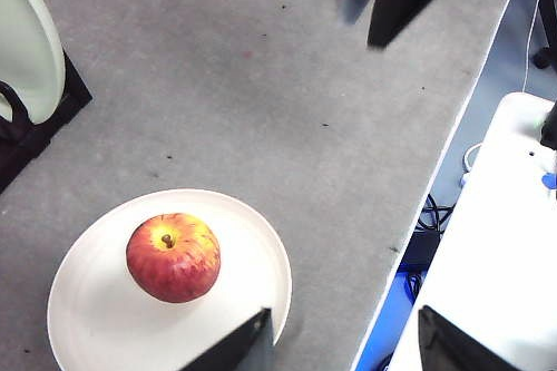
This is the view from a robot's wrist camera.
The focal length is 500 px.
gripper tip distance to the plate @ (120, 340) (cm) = 35.9
